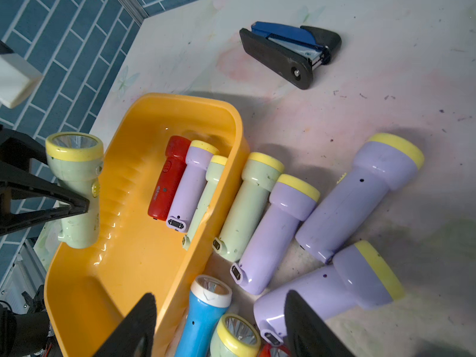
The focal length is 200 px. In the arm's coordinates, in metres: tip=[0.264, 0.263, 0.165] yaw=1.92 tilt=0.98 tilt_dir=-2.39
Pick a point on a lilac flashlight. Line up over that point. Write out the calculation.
Lilac flashlight: at (294, 197)
Spot straight below the gripper: (286, 289)
Offset right in the image: about 0.027 m
Offset up in the image: about 0.080 m
Image right, in the arm's axes = (cos(yaw), sin(yaw)) = (cos(1.92), sin(1.92)) = (-0.342, 0.940)
Image up, in the arm's axes = (-sin(yaw), cos(yaw)) = (-0.940, -0.342)
Move = offset right * image right + offset up * image up = 0.027 * (-0.342, 0.940) + 0.080 * (-0.940, -0.342) = (-0.084, -0.002) m
Target = tip + move = (0.264, 0.263) + (-0.084, -0.002) = (0.180, 0.261) m
Length of the move = sqrt((-0.084)^2 + (-0.002)^2) = 0.084 m
Lined up to begin with (within 0.02 m)? 0.084 >= 0.02, so no
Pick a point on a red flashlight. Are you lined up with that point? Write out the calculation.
Red flashlight: at (179, 144)
Spot straight below the gripper: (286, 289)
Offset right in the image: about -0.121 m
Offset up in the image: about 0.181 m
Image right, in the arm's axes = (cos(yaw), sin(yaw)) = (cos(1.92), sin(1.92)) = (-0.342, 0.940)
Image up, in the arm's axes = (-sin(yaw), cos(yaw)) = (-0.940, -0.342)
Move = offset right * image right + offset up * image up = -0.121 * (-0.342, 0.940) + 0.181 * (-0.940, -0.342) = (-0.129, -0.176) m
Target = tip + move = (0.264, 0.263) + (-0.129, -0.176) = (0.135, 0.087) m
Length of the move = sqrt((-0.129)^2 + (-0.176)^2) = 0.218 m
Lined up (within 0.02 m)? 0.218 >= 0.02, so no
